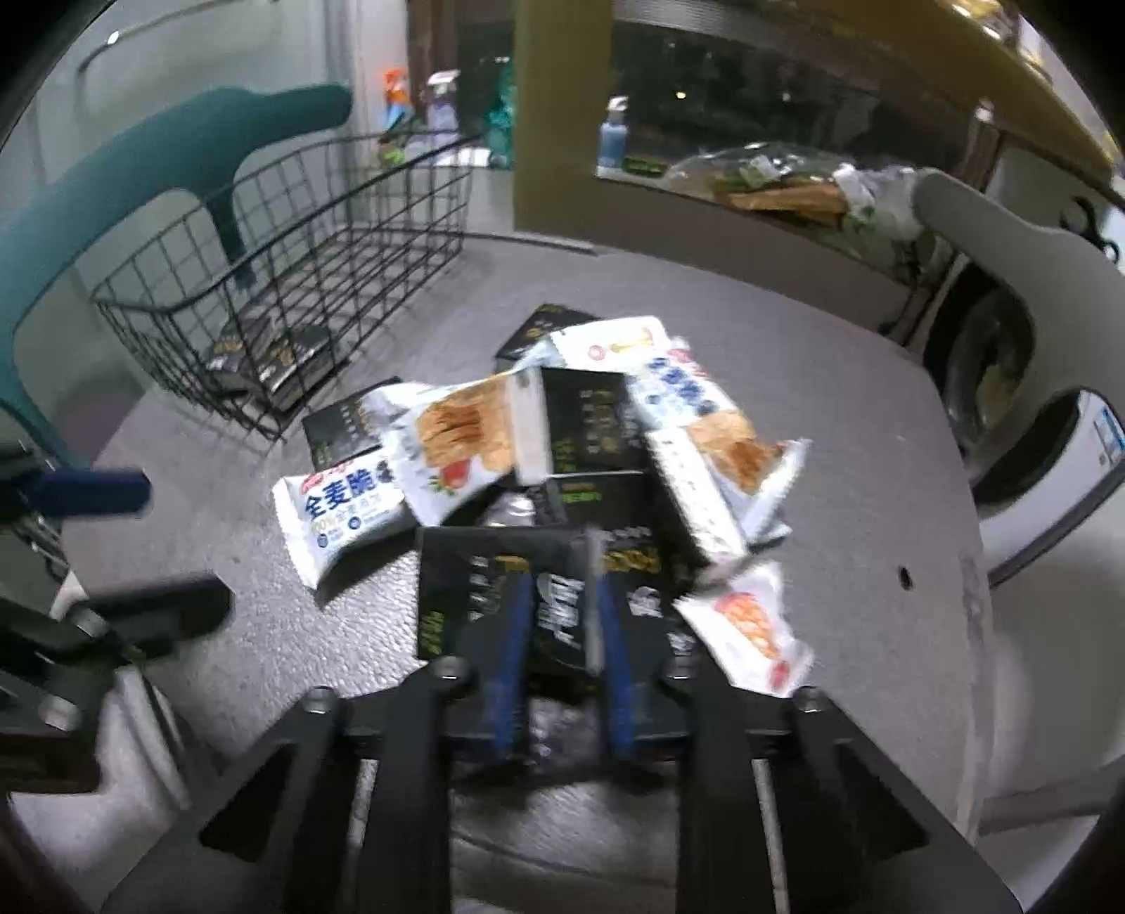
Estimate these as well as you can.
**Question:** If the camera's view of one object were obstructed by the other after lining them up, which would be getting obstructed, the black snack bar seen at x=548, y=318 or the large cracker packet seen at x=447, y=439?
**Answer:** the black snack bar

**Question:** If a lamp at the camera lit two equally pale objects, which would get less light, the bottle seen at x=615, y=131 or the black snack bar?
**Answer:** the bottle

**Question:** If the bottle seen at x=615, y=131 were picked up and set down right beside the large cracker packet seen at x=447, y=439, would it have moved mostly away from the camera or toward the camera?
**Answer:** toward the camera

